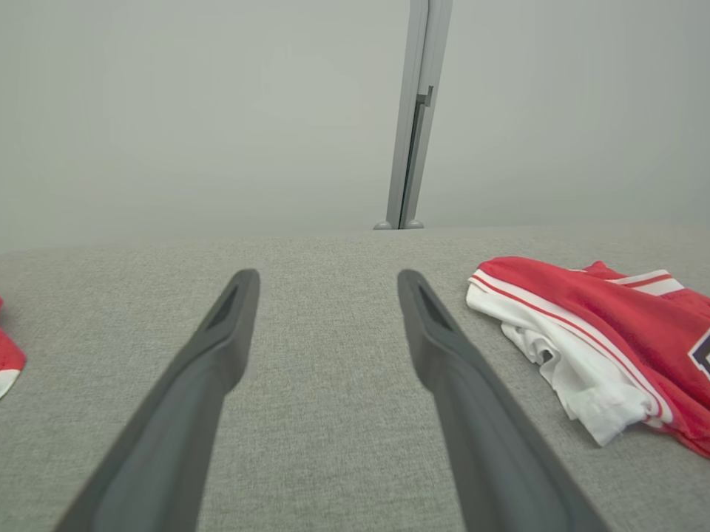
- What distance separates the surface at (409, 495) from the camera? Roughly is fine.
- 0.18 m, roughly.
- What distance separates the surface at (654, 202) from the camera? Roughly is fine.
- 0.84 m, roughly.
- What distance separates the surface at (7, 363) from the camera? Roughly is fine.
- 0.22 m, roughly.
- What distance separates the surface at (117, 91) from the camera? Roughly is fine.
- 0.54 m, roughly.
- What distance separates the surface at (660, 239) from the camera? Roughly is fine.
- 0.47 m, roughly.
